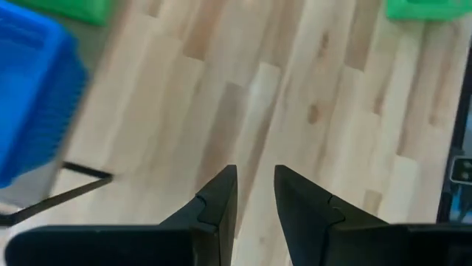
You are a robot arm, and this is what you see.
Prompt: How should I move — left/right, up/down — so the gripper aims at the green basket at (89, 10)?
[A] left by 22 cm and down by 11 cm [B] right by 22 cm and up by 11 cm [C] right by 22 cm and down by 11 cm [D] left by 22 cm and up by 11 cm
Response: [D]

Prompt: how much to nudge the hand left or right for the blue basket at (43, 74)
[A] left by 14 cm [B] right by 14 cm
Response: [A]

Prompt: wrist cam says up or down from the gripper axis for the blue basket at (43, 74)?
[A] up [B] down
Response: [A]

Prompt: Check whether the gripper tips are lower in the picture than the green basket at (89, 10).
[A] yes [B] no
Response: [A]

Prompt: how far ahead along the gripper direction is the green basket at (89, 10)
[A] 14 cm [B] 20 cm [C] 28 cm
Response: [C]

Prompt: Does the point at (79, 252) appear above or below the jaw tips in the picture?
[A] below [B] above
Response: [A]

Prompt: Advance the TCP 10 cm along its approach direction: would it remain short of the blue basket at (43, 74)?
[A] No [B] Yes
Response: [A]

